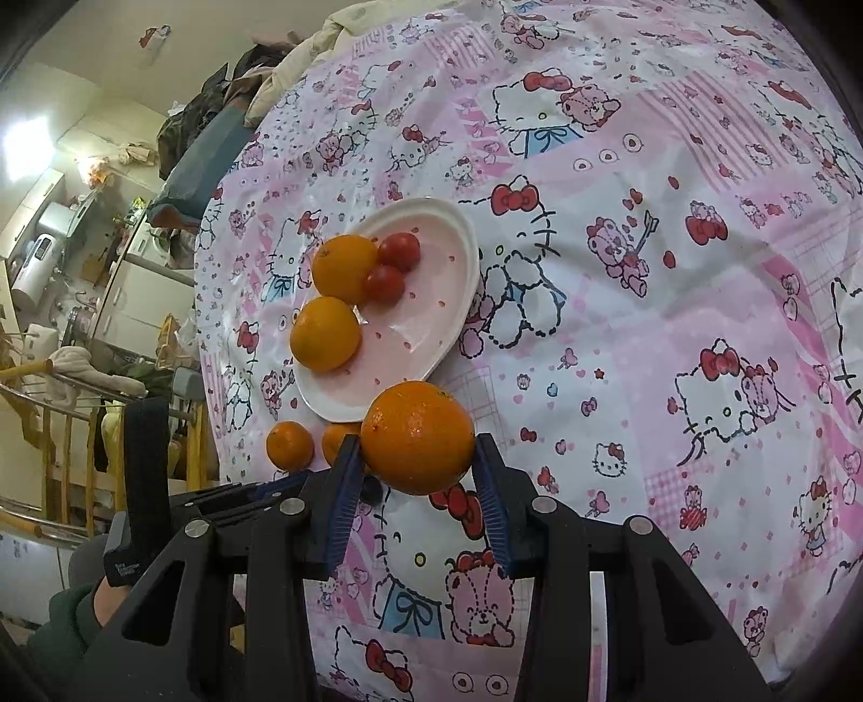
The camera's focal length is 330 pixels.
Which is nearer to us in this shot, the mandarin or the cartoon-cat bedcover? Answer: the mandarin
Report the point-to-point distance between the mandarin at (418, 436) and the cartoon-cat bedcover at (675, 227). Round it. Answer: 7 in
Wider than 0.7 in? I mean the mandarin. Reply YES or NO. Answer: YES
